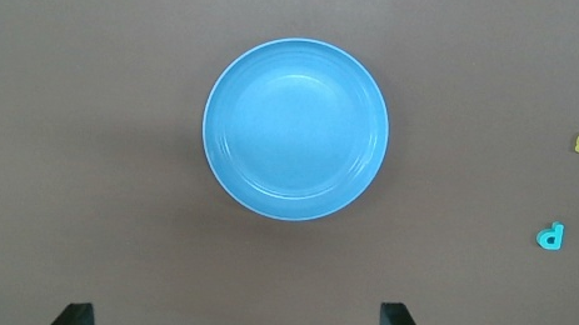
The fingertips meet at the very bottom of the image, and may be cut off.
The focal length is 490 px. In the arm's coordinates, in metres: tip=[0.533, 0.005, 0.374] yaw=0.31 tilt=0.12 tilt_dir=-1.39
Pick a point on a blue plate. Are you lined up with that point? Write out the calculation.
Blue plate: pixel (294, 113)
Going straight down, the gripper lands at: (264, 117)
Gap right in the picture ≈ 0.033 m
Gap up in the picture ≈ 0.004 m
Picture right, in the arm's axes = (cos(yaw), sin(yaw)) = (cos(0.31), sin(0.31)) = (0.952, 0.305)
Picture up, in the arm's axes = (-sin(yaw), cos(yaw)) = (-0.305, 0.952)
Move = gap right * picture right + gap up * picture up = 0.033 * (0.952, 0.305) + 0.004 * (-0.305, 0.952) = (0.030, 0.014) m
New position = tip + move = (0.533, 0.005) + (0.030, 0.014) = (0.563, 0.019) m
Length of the move = sqrt(0.030^2 + 0.014^2) = 0.033 m
Lined up (within 0.02 m)? 0.033 >= 0.02, so no
